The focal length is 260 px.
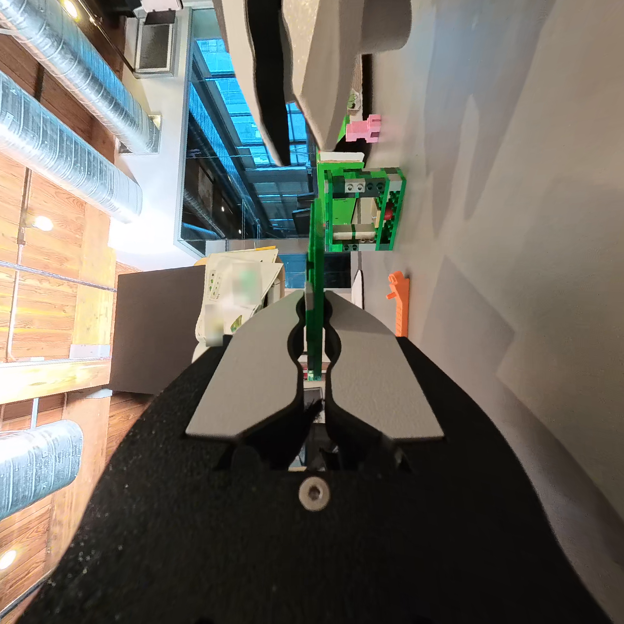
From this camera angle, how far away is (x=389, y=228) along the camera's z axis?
0.246 meters

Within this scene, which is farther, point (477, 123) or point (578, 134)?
point (477, 123)

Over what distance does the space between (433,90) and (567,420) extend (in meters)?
0.184

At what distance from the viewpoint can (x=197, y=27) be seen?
3.264m

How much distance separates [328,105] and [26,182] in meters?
3.537

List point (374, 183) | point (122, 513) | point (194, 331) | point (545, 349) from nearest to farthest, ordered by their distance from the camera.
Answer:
point (122, 513) → point (545, 349) → point (374, 183) → point (194, 331)

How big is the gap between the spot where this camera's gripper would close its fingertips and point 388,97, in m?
0.254

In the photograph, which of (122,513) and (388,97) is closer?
(122,513)

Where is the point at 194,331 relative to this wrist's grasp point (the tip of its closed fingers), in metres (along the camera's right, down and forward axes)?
(-0.253, 0.052, 0.419)

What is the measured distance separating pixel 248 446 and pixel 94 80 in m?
3.435

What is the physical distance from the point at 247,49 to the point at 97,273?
11.670 feet

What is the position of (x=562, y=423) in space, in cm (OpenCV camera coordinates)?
(6.8, 3.0, 7.1)

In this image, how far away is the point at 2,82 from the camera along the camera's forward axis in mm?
1635

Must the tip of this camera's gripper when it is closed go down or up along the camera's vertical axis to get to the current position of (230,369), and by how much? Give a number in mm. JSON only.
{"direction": "down", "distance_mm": 27}

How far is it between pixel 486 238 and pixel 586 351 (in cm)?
5.6

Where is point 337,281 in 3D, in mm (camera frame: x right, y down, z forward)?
(406, -478, 4167)

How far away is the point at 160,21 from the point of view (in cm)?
145.0

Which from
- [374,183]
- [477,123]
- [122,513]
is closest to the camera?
[122,513]

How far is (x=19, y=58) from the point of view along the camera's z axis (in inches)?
90.21

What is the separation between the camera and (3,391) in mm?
1697

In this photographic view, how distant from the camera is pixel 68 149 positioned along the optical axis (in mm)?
2059

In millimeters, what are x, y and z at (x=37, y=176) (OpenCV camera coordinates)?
(-2559, -1266, 2443)

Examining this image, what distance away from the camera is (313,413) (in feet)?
0.393

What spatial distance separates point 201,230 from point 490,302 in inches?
173.32

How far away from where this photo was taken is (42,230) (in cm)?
246.8

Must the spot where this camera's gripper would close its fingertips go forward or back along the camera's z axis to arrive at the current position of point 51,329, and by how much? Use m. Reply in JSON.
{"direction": "forward", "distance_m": 2.401}
